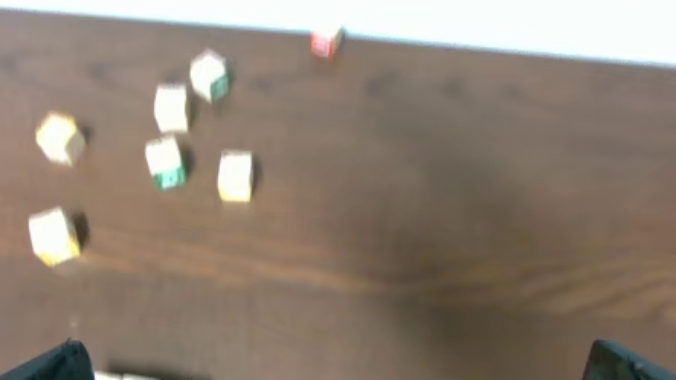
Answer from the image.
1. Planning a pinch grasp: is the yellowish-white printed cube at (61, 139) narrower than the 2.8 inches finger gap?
yes
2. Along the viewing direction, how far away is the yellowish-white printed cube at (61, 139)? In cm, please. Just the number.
49.3
